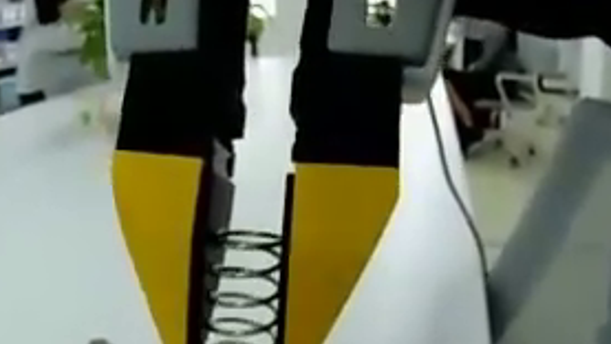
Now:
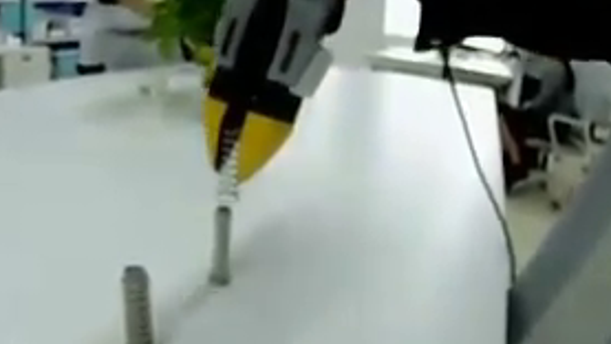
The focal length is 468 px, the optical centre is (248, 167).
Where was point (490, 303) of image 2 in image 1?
[471, 300]
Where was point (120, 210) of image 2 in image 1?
[78, 256]
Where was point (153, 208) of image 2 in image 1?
[110, 248]
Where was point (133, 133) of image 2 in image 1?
[80, 164]
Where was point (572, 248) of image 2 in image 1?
[543, 232]
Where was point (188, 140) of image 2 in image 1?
hidden
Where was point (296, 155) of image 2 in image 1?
[248, 164]
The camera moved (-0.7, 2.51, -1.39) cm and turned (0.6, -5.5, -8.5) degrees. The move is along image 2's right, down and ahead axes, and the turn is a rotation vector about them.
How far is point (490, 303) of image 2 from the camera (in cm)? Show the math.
Match in image 1: (471, 300)
Lens distortion: too large to triangulate
Depth by eye ≈ 31.3 cm
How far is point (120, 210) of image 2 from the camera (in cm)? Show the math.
Match in image 1: (78, 256)
Lens distortion: too large to triangulate
Depth by eye ≈ 45.4 cm
